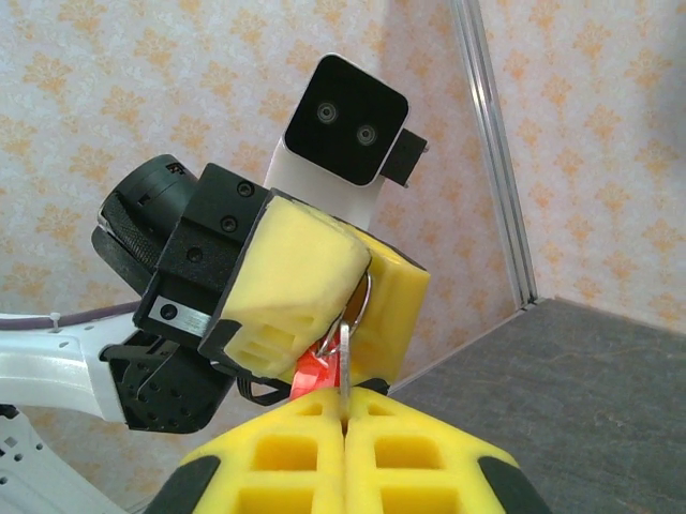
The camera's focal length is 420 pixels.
For the TCP to reach the red tag at pixel 315,372, what translation is needed in the TCP frame? 0.8 cm left, 0.1 cm up, 1.2 cm forward
